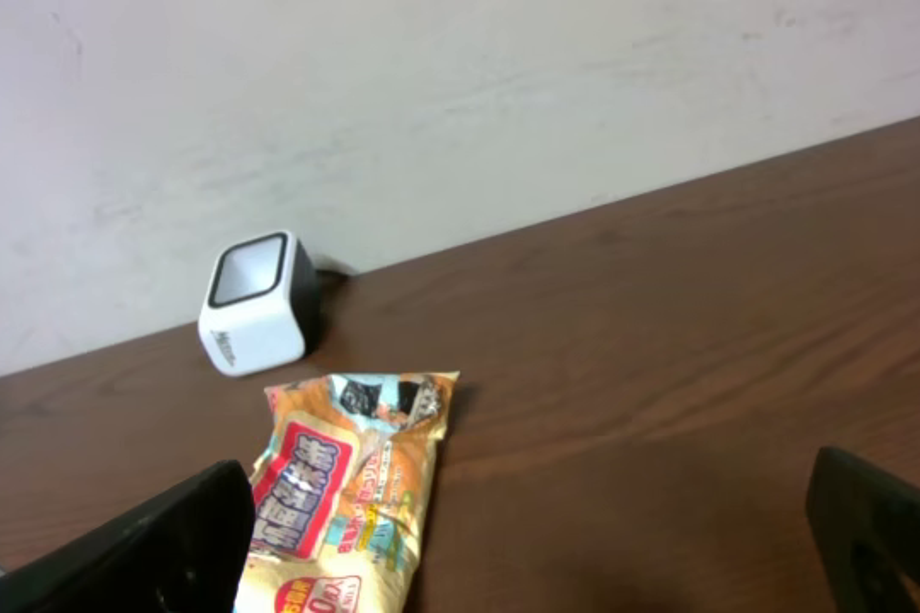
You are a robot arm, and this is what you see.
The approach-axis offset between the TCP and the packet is 171mm.
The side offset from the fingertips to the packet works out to 99mm to the left.
